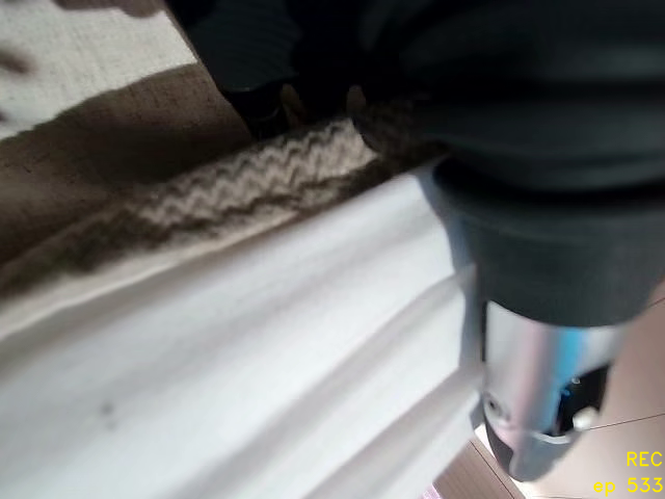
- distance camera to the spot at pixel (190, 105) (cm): 14.1
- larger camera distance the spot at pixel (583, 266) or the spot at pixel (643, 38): spot at pixel (583, 266)
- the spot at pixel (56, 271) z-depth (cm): 7.4
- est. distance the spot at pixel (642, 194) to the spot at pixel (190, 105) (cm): 15.6
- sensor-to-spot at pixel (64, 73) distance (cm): 12.4
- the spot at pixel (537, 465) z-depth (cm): 11.6
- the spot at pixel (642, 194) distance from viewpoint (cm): 6.3
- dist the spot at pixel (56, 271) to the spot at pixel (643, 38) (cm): 12.3
